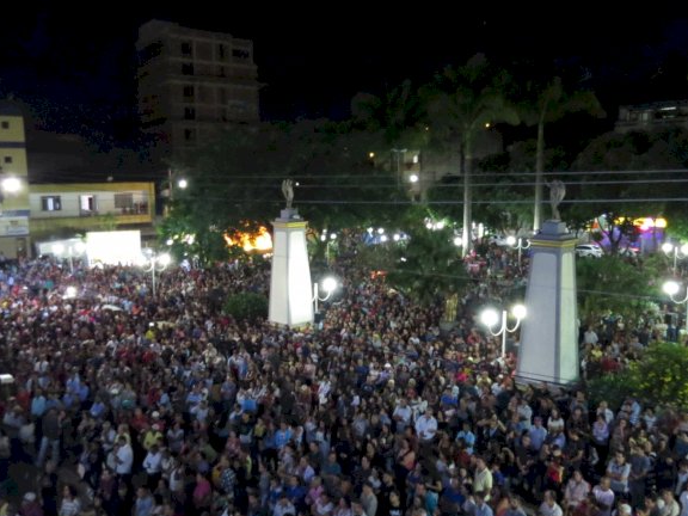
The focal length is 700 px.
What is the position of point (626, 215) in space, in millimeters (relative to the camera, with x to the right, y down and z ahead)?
(13047, -1955, 32057)

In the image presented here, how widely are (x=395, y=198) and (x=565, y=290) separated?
1880 cm

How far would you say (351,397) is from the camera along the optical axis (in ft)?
42.5

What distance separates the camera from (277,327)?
20.9m

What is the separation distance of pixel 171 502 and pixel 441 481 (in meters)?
3.55

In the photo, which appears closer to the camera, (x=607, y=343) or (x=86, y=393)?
(x=86, y=393)

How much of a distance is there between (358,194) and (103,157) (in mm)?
23776

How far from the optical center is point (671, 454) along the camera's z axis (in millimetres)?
9708

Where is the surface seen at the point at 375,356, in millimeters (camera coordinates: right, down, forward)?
(702, 2184, 15353)

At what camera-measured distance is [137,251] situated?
33.3 meters

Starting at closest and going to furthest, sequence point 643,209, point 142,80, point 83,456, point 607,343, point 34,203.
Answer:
point 83,456 → point 607,343 → point 643,209 → point 34,203 → point 142,80

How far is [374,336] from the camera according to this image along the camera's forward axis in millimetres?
17336

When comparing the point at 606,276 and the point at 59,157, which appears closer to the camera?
the point at 606,276

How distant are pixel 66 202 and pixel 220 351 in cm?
2892

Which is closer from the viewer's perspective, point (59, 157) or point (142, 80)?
point (59, 157)

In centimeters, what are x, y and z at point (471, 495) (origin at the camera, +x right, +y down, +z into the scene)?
(162, 302, 876)

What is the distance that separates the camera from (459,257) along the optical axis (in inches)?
933

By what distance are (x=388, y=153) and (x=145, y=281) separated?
17341mm

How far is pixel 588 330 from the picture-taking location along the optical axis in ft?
60.1

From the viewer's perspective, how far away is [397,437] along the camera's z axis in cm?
1029

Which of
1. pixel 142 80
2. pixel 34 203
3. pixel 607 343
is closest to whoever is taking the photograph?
pixel 607 343

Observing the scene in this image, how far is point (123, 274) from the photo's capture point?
94.3 ft

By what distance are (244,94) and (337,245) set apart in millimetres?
27440
